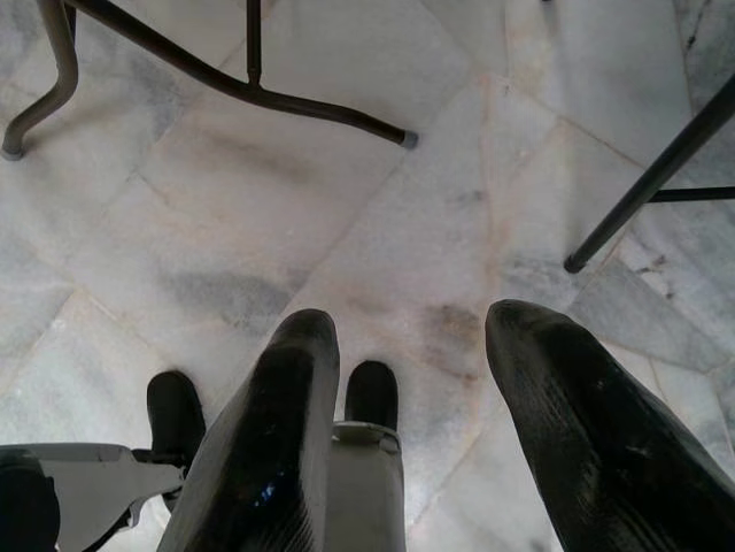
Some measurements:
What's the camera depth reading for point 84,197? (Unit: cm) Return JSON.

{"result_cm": 70.9}

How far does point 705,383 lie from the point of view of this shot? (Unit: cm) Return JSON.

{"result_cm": 62.5}

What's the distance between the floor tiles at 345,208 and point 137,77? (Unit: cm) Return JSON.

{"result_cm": 39.9}

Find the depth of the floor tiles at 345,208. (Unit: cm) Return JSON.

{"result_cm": 68.0}

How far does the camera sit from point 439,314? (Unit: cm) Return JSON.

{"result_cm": 65.2}

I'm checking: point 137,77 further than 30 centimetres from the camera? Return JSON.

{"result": true}

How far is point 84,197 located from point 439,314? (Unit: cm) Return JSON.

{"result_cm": 56.7}

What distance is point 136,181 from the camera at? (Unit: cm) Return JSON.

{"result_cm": 70.7}

